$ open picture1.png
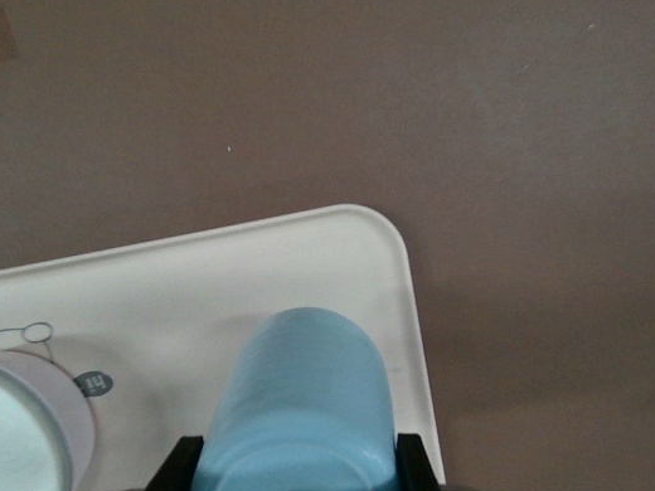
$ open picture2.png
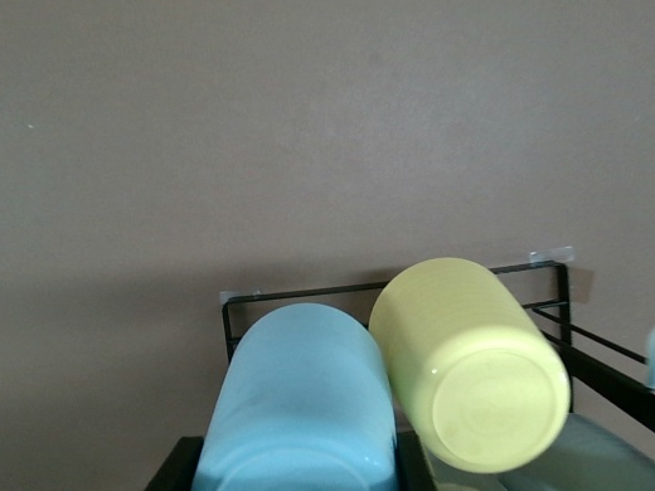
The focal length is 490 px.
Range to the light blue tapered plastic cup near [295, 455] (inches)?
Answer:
4.7 inches from the camera.
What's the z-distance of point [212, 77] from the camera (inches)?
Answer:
Estimated at 12.3 inches.
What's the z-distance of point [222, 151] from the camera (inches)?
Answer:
It's roughly 12.5 inches from the lens.
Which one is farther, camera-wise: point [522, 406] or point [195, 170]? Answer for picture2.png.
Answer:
The more distant is point [195, 170].
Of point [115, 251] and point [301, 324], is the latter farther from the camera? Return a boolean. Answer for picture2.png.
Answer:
False
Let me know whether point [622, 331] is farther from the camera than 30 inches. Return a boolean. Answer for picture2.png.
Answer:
False
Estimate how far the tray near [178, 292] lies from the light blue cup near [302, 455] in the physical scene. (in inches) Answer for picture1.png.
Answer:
Close to 7.4 inches.
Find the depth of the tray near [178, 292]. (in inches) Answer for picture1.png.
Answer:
11.2 inches, roughly.
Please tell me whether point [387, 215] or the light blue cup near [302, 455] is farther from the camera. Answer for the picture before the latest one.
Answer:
I think point [387, 215].
